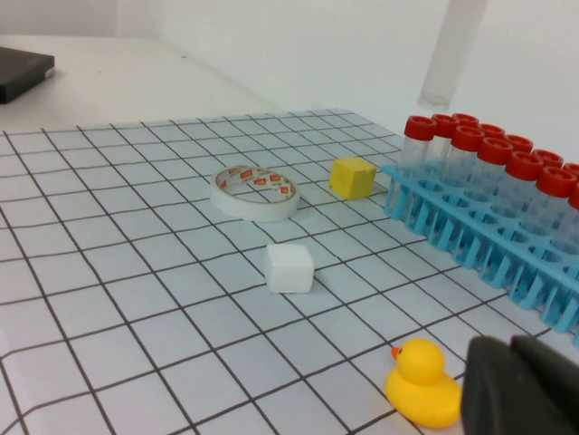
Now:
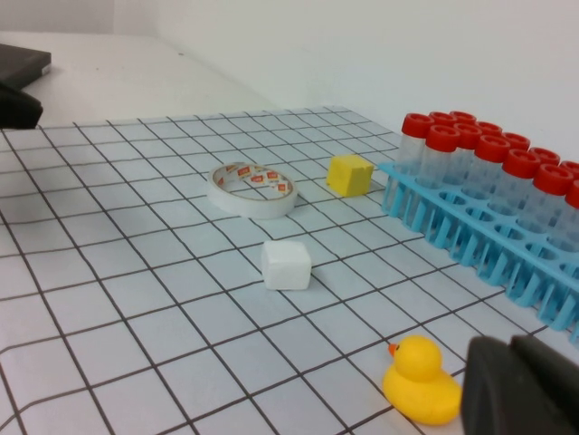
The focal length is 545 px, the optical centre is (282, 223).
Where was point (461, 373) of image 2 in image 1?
[463, 375]
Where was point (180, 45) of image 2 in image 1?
[183, 48]
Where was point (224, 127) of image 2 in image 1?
[227, 130]
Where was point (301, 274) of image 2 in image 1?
[304, 277]
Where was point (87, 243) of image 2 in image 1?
[90, 246]
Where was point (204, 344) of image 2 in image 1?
[207, 348]
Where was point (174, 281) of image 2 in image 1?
[177, 284]
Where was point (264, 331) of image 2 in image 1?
[267, 334]
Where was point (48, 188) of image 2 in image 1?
[51, 192]
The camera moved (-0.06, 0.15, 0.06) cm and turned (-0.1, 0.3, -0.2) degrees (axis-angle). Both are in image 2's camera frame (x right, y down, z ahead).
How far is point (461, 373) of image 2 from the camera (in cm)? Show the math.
Same point in image 1: (463, 375)
Lens distortion: small
With the camera's turn undone = (463, 375) rotated by (0.1, -0.3, 0.2) degrees = (459, 374)
Parallax in x = 459 - 461 = -2 px, too small to triangulate
Estimated depth ~ 37.2 cm
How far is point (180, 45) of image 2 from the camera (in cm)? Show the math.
Same point in image 1: (183, 48)
Lens distortion: small
With the camera's turn undone = (183, 48) rotated by (0.1, -0.3, 0.2) degrees = (181, 46)
Parallax in x = 181 - 180 = 1 px, too small to triangulate
Estimated depth ~ 123.8 cm
